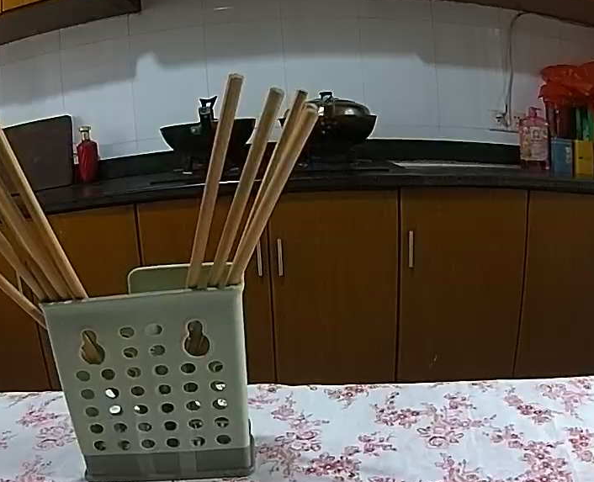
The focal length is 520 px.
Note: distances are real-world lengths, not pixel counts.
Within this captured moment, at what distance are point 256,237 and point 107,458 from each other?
7.72 inches

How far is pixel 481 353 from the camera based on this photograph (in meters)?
1.576

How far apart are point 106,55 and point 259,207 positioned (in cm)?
193.7

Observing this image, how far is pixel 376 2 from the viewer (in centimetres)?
192.1

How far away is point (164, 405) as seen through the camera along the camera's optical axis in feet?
1.082

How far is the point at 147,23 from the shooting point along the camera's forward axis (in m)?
1.904

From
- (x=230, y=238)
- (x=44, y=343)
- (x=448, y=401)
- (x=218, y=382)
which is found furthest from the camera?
(x=44, y=343)

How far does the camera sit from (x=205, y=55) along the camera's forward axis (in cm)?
193.4

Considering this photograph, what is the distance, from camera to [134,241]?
1472 millimetres

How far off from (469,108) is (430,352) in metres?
1.035

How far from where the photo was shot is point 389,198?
4.868ft

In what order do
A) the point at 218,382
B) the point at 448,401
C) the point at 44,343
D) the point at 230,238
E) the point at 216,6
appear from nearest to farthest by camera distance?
1. the point at 230,238
2. the point at 218,382
3. the point at 448,401
4. the point at 44,343
5. the point at 216,6

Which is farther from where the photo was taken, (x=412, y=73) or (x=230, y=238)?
(x=412, y=73)

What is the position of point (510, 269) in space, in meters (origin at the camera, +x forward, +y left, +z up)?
(1.528, -0.666, -0.063)

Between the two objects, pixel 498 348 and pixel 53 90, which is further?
pixel 53 90

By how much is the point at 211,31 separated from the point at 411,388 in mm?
1798

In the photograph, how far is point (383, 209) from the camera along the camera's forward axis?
4.878 ft

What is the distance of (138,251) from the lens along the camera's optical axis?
58.19 inches

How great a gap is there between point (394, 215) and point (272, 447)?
1.175 meters

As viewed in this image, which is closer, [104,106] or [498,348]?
[498,348]

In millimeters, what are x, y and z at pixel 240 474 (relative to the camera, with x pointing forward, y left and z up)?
(342, 40, -166)

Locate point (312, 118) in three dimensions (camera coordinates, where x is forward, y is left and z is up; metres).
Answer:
(0.264, -0.009, 0.064)

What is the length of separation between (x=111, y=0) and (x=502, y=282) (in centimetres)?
165.4
